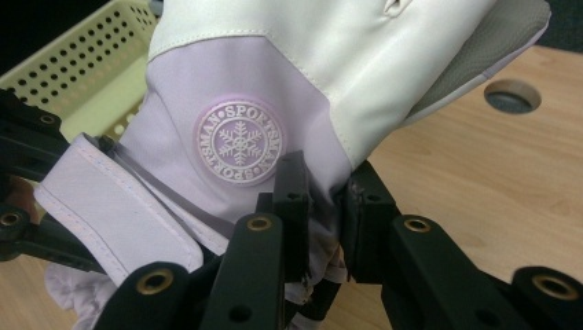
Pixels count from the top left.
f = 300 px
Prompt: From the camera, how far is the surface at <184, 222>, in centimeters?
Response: It's roughly 9.7 cm from the lens.

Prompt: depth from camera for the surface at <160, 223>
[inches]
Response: It's roughly 3.8 in from the lens.

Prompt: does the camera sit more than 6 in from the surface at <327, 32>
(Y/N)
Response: N

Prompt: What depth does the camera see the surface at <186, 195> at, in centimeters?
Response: Its depth is about 9.9 cm.

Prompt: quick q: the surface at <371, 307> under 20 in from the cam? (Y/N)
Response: Y

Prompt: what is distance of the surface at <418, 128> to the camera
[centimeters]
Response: It's 30.3 cm away.

